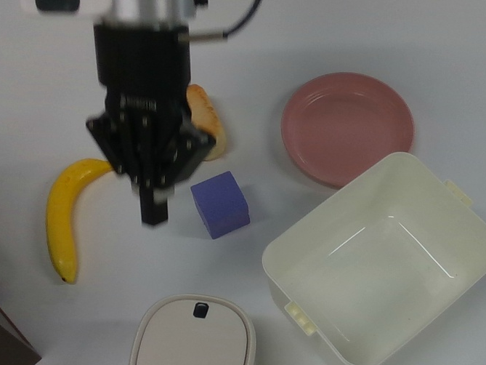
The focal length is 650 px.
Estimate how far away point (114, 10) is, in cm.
47.6
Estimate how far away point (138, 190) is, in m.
0.575
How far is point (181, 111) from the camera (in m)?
0.528
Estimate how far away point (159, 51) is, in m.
0.497
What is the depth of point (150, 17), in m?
0.491
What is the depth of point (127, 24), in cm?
49.1
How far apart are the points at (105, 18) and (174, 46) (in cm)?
5.7
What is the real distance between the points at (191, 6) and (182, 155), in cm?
11.7
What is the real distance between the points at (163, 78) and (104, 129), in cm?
9.1
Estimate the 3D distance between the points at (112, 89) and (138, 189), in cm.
9.9
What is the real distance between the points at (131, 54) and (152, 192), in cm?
12.4
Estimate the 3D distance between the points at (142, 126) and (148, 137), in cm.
1.0
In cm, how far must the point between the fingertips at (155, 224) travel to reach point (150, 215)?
1.8
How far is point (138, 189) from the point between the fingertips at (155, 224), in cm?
3.6
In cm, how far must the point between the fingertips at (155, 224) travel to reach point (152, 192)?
3.6
